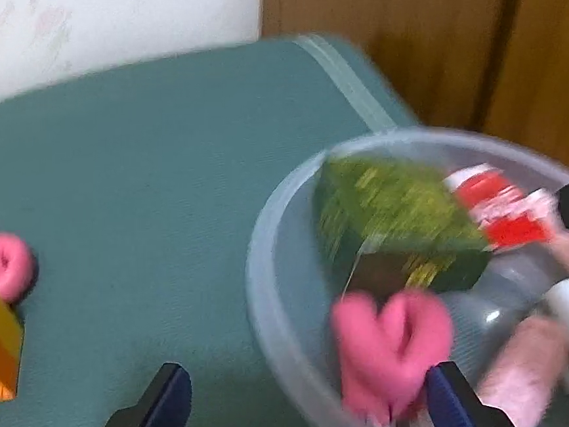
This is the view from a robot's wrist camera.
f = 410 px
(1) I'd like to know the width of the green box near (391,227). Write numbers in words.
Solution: seven centimetres
